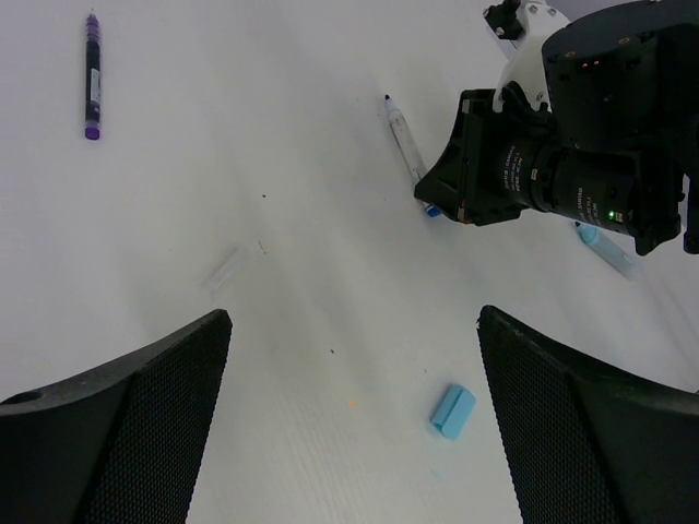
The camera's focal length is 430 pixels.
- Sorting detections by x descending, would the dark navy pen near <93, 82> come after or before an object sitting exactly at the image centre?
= after
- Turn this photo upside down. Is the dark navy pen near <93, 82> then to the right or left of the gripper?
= right
